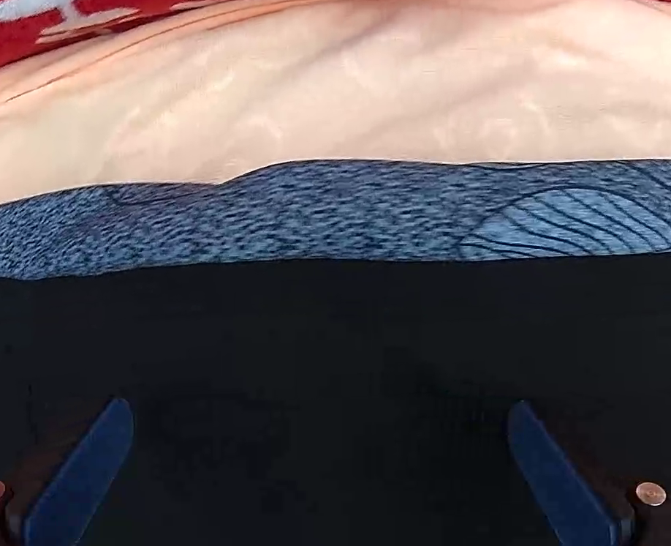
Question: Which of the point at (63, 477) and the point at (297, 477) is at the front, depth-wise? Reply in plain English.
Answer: The point at (63, 477) is closer.

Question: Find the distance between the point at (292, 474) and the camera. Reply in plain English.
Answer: Maybe 12.3 centimeters.

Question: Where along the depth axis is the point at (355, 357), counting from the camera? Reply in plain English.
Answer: About 13.6 centimeters from the camera.

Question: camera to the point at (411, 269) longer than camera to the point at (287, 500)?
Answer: yep

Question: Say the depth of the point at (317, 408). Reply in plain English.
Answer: About 13.1 centimeters from the camera.

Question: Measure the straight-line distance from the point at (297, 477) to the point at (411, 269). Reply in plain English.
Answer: Roughly 7.4 centimeters in a straight line.

